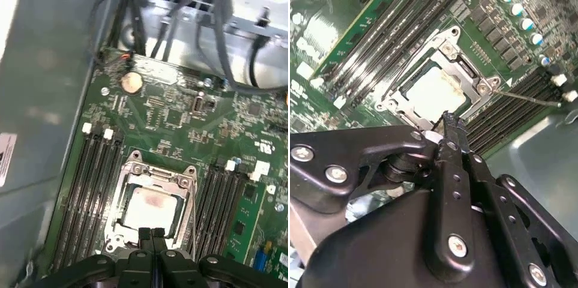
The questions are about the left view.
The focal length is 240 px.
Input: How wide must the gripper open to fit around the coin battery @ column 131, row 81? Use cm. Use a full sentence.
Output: In reality, the coin battery @ column 131, row 81 is 2.1 centimetres wide.
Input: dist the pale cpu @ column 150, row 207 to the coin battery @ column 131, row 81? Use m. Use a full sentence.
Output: The distance from the pale cpu @ column 150, row 207 to the coin battery @ column 131, row 81 is 0.120 metres.
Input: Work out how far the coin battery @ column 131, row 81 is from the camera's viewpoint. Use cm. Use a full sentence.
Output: The depth of the coin battery @ column 131, row 81 is 22.7 centimetres.
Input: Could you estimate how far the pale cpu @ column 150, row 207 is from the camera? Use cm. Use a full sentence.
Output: Relative to the camera, the pale cpu @ column 150, row 207 sits at a depth of 22.3 centimetres.
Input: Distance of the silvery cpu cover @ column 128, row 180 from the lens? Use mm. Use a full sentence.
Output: Along the camera's viewing axis, the silvery cpu cover @ column 128, row 180 is 225 millimetres out.
